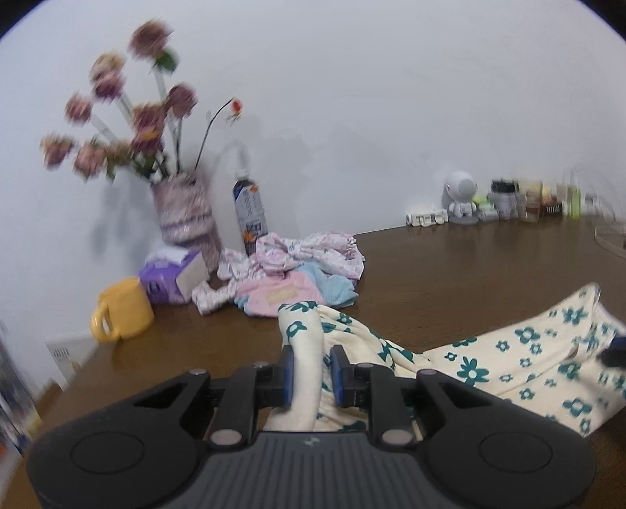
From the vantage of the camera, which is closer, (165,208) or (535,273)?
(535,273)

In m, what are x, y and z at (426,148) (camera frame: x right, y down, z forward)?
(0.290, -0.346, 0.648)

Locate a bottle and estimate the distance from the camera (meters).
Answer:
(250, 212), 0.626 meters

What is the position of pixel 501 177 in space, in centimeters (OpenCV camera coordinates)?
(54.8, -30.8, 67.6)

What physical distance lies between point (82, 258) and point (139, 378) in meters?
0.66

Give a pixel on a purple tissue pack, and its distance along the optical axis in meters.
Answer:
(168, 280), 0.488 meters

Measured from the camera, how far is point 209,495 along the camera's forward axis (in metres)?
0.04

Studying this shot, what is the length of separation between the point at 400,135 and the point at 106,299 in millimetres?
729

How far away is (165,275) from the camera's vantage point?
0.49m

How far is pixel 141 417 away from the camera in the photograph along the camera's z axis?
0.195ft

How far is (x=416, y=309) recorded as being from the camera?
0.36 m

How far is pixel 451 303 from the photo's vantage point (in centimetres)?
35.1

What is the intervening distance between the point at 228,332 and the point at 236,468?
0.36 metres

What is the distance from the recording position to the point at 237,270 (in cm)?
53.3

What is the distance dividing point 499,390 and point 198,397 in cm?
22.9

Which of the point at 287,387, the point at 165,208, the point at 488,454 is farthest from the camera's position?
the point at 165,208

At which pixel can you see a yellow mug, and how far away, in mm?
[123,309], 418 mm

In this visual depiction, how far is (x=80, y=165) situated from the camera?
38.0 cm

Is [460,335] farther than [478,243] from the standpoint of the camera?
No

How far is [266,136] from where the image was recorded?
625mm
